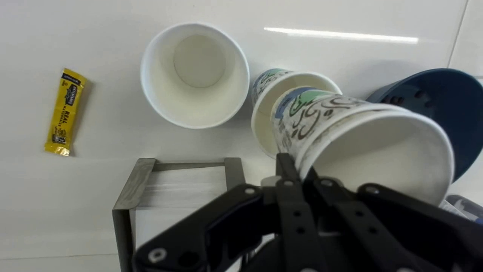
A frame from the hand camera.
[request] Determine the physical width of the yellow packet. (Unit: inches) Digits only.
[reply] 1.0
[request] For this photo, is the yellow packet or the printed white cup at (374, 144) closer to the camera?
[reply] printed white cup
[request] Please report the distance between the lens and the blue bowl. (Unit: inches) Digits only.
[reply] 13.9
